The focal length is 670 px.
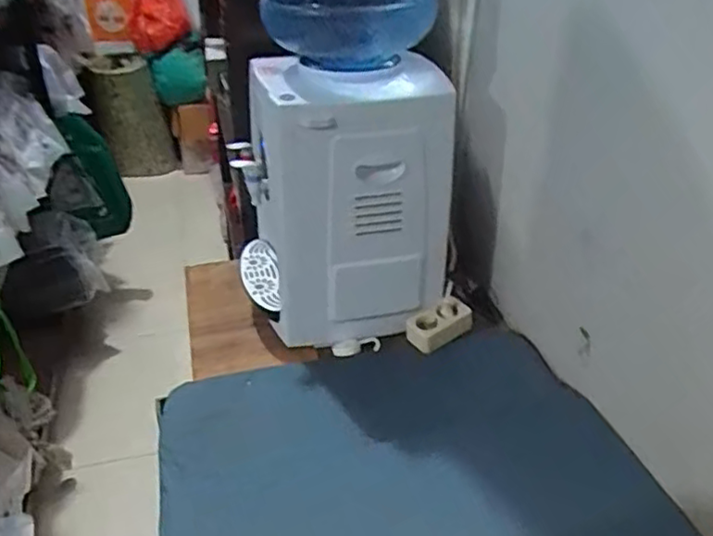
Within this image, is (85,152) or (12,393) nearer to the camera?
(12,393)

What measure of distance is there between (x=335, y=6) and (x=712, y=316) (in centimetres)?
67.9

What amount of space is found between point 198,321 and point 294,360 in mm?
236

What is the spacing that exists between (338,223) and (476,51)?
17.96 inches

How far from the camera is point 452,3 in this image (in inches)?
48.46

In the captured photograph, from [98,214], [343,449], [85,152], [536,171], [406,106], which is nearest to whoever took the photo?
[343,449]

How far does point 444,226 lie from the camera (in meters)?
1.10

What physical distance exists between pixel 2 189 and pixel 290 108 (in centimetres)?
95.8

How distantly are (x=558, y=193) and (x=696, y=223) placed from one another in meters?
0.21

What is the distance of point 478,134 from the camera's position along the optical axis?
1.23 metres

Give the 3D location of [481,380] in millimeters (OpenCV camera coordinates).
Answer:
(193, 173, 1027)

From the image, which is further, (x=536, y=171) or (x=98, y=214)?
(x=98, y=214)

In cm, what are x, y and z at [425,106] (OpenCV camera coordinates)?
(10.3, -24.1, 99.6)

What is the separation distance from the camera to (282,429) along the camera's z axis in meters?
0.92

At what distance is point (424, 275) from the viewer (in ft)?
3.69

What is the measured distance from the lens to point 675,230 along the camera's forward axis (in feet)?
3.16

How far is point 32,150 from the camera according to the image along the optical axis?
190.6cm

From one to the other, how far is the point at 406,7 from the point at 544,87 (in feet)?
0.87

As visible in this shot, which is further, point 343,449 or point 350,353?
point 350,353

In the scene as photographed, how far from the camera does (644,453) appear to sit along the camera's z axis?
98.6 cm

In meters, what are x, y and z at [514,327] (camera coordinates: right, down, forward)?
(0.275, 0.104, 1.162)

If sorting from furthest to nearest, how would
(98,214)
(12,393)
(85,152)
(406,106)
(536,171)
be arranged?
(98,214)
(85,152)
(12,393)
(536,171)
(406,106)

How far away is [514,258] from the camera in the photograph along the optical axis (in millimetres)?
1161
